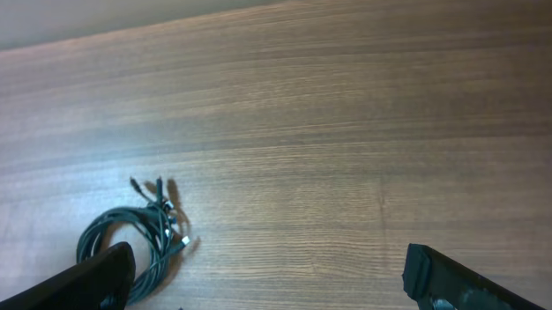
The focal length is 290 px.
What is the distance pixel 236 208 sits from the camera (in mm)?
334

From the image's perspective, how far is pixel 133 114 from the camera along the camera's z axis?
15.89 inches

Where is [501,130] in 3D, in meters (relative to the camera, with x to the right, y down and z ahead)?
(0.249, -0.027, 0.314)

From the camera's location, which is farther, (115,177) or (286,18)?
(286,18)

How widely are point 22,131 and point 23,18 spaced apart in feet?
0.609

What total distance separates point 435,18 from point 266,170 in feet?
0.985

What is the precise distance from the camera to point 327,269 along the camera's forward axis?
0.973 feet

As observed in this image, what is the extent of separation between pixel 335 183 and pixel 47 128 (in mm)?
429

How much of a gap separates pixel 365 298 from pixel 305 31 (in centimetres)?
34.3

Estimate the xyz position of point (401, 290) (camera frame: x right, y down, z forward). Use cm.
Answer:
(12.3, 13.3, 27.9)

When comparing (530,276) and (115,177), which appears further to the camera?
(115,177)

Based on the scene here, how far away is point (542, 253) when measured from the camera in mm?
271

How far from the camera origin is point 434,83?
0.346 meters

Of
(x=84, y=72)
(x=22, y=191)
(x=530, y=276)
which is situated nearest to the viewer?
(x=530, y=276)

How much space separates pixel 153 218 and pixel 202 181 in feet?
0.228

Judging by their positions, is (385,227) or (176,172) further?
(176,172)

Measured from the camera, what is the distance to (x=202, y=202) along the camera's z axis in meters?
0.343

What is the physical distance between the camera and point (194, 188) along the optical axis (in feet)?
1.151

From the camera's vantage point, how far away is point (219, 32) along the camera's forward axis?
0.428m

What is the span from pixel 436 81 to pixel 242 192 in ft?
0.886

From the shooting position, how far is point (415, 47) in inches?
14.40

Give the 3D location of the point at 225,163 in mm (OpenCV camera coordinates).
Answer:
(-63, 10, 355)

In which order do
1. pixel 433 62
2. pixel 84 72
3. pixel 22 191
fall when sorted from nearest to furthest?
pixel 433 62 < pixel 22 191 < pixel 84 72
